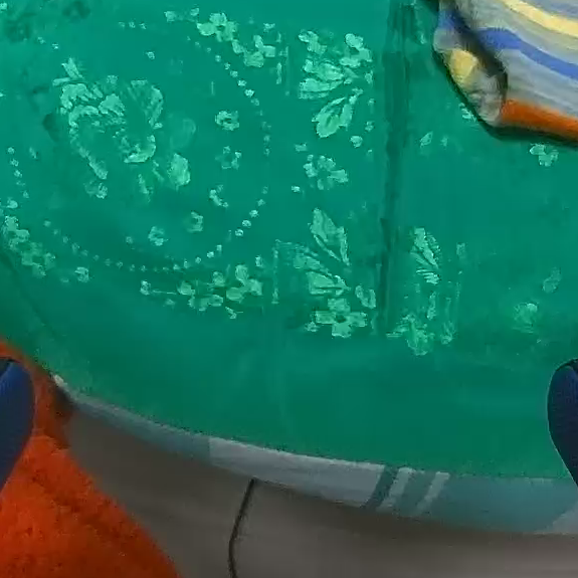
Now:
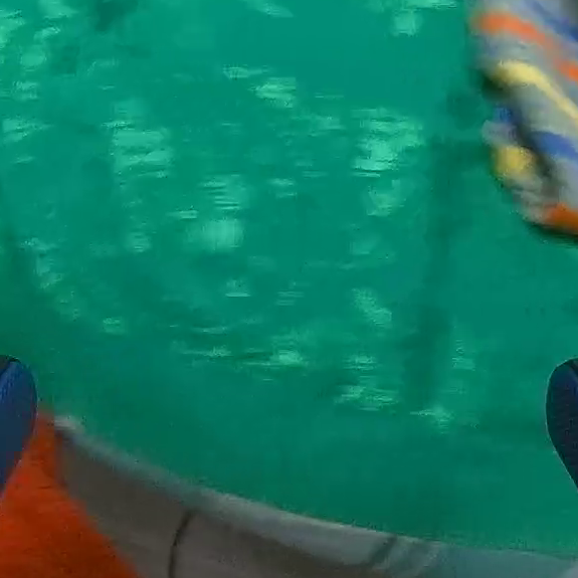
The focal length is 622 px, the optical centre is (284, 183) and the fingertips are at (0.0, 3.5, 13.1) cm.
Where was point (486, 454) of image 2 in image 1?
[470, 372]
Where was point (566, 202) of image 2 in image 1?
[522, 97]
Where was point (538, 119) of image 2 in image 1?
[483, 17]
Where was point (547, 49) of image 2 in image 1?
out of view
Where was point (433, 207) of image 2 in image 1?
[385, 120]
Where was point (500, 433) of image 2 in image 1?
[481, 349]
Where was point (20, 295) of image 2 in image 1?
out of view
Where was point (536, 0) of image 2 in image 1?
out of view
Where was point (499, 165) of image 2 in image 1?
[450, 70]
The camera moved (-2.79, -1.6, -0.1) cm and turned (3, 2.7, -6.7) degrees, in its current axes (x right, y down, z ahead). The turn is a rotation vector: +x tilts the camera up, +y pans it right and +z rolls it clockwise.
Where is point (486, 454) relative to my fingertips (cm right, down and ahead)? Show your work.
Match in image 1: (470, 372)
Lens distortion: too large to triangulate
Depth ≈ 20.8 cm
Right of the camera ≈ 7.6 cm
Down from the camera ≈ 10.2 cm
Offset = (right, down, depth) - fingertips = (7.6, 10.2, 20.8) - (0.0, 3.5, 13.1) = (7.6, 6.7, 7.7) cm
Between the fingers? no
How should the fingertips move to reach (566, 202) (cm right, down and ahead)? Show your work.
Match in image 1: (522, 97)
Lens distortion: too large to triangulate
Depth ≈ 21.3 cm
Right of the camera ≈ 10.4 cm
Down from the camera ≈ 0.7 cm
Offset = (right, down, depth) - fingertips = (10.4, 0.7, 21.3) - (0.0, 3.5, 13.1) = (10.4, -2.8, 8.2) cm
Between the fingers? no
